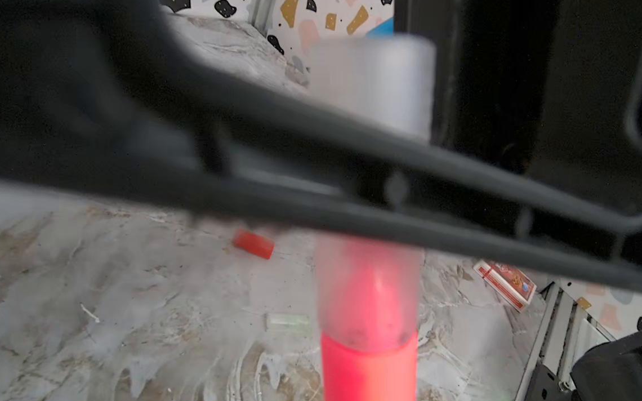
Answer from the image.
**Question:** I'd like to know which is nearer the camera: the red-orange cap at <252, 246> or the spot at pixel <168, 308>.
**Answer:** The spot at pixel <168, 308>.

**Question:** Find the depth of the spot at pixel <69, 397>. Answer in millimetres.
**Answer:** ~247mm.

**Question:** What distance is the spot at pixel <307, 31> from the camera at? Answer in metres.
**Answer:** ~0.786m.

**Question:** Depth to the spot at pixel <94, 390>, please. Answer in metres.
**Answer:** ~0.254m.

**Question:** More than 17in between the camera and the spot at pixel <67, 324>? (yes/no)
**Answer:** No.

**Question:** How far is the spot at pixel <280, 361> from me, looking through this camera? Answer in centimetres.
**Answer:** ~31.2cm.

